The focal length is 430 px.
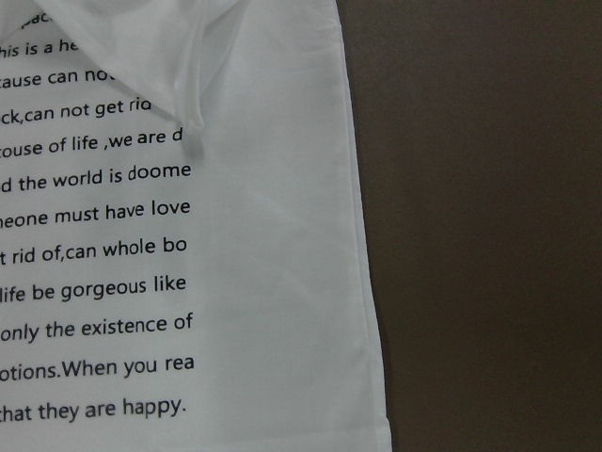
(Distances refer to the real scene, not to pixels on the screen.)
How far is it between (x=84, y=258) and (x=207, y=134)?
0.104 m

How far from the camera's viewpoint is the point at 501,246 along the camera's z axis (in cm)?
24.7

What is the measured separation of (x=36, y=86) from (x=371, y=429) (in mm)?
291

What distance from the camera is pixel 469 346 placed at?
0.239m

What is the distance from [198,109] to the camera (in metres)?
0.266

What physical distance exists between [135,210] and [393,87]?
0.173 m

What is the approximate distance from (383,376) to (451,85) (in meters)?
0.176

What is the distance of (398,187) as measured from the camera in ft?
0.843

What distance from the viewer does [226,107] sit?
0.269m

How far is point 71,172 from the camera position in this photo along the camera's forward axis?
10.48 inches

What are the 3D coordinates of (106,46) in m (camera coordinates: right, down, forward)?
(-0.124, -0.113, 0.275)

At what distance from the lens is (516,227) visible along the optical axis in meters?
0.248

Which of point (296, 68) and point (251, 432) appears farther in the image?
point (296, 68)

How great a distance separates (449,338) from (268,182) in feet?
0.447

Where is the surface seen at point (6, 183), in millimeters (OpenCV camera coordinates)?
(-183, -26, 268)

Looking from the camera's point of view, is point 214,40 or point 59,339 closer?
point 59,339

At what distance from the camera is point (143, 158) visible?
0.867ft

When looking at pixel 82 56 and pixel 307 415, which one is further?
pixel 82 56

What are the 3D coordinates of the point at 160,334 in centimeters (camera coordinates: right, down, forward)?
(-8.1, 6.3, 24.8)

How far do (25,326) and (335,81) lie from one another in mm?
235

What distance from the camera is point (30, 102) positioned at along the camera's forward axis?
0.906 ft
